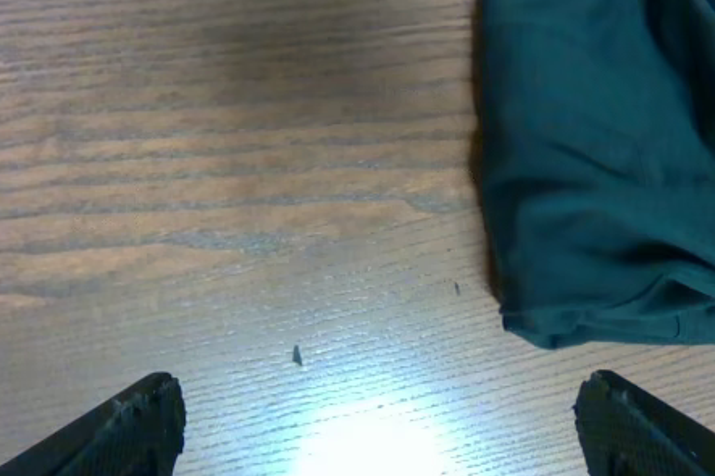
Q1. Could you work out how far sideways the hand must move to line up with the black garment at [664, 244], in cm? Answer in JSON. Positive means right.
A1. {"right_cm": 13.5}

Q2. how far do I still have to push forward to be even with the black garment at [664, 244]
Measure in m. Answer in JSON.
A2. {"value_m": 0.148}

